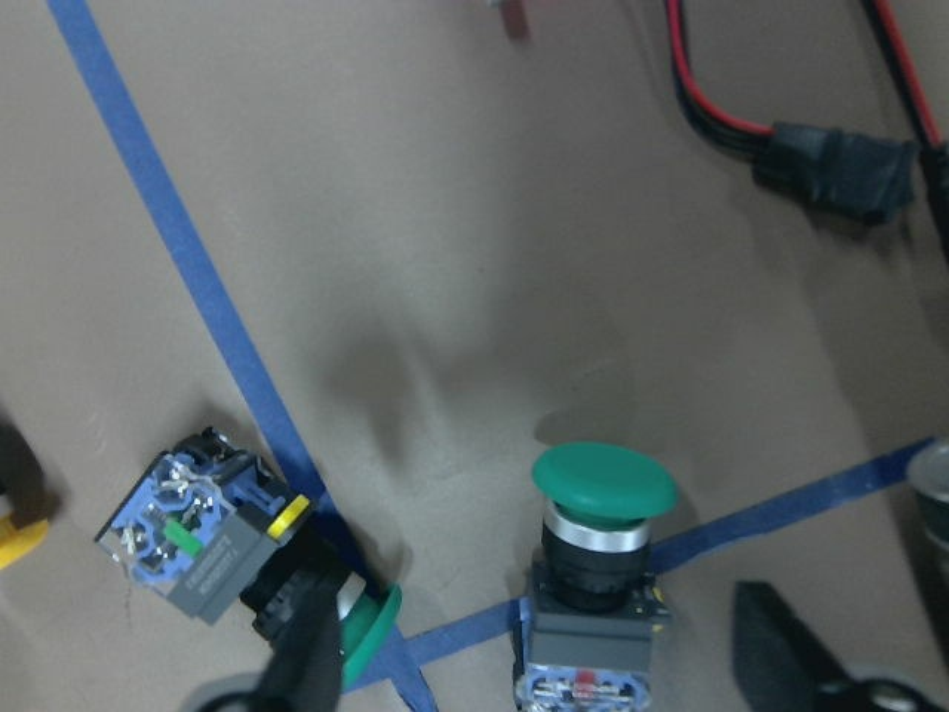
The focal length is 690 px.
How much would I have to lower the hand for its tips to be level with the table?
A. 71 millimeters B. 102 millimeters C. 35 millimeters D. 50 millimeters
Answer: D
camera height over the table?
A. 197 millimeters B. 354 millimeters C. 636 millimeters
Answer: A
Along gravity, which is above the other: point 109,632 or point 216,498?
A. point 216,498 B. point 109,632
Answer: A
